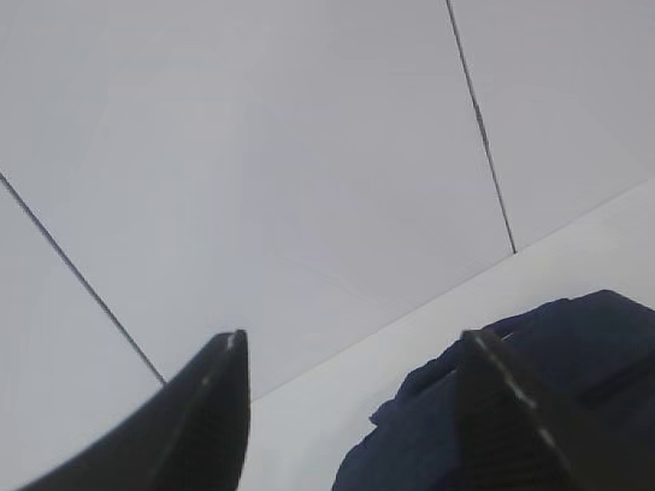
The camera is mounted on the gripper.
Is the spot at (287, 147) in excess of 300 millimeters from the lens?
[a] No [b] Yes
[b] Yes
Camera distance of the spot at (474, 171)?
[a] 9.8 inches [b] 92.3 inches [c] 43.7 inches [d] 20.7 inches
[d] 20.7 inches
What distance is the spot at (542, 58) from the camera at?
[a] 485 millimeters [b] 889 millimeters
[a] 485 millimeters
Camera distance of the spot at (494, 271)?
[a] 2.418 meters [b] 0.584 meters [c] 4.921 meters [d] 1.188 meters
[b] 0.584 meters
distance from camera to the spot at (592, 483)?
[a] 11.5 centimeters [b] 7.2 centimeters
[b] 7.2 centimeters
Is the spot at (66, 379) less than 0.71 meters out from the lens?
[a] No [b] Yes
[b] Yes
